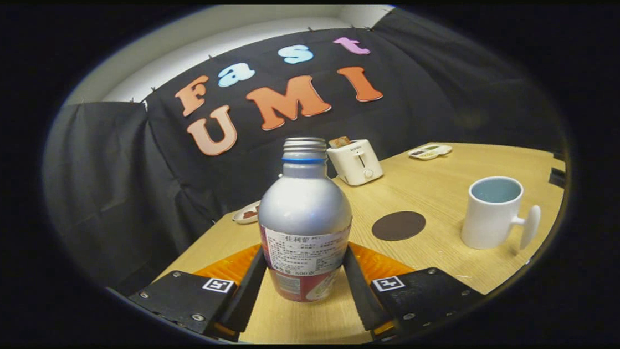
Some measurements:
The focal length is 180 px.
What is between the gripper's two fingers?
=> A silver bottle with a label
In the real world, how wide is the bottle at pixel (x=304, y=224)? Report lengths in cm. A rough figure will do.
=> 6 cm
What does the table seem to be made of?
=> It seems to be made of light-coloured wood.
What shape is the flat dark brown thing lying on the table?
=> Round, like a disc
